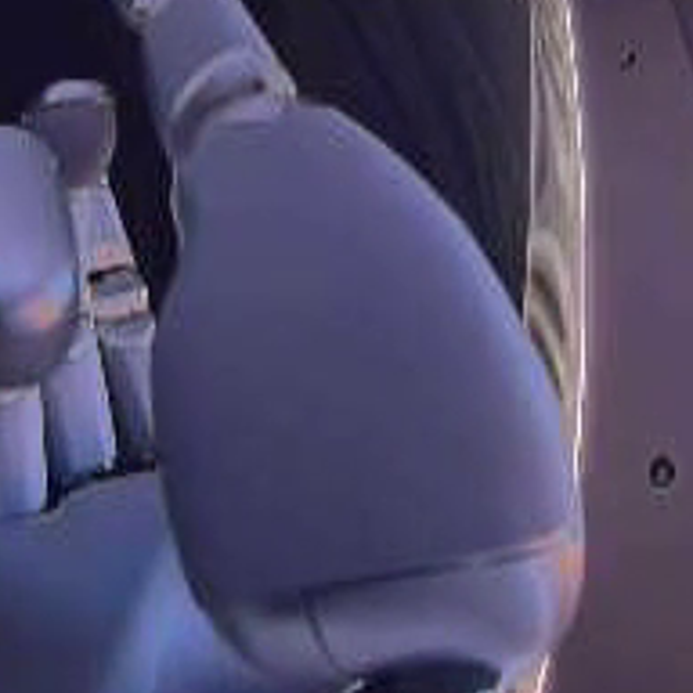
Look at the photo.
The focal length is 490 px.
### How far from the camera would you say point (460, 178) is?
1.43 m

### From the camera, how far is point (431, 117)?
1.29 m

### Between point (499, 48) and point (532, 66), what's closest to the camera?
Point (499, 48)

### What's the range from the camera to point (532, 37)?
2.27 m

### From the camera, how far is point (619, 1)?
2.04 m

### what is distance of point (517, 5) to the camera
2.13 m

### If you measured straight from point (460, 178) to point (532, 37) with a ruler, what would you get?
1.34 m

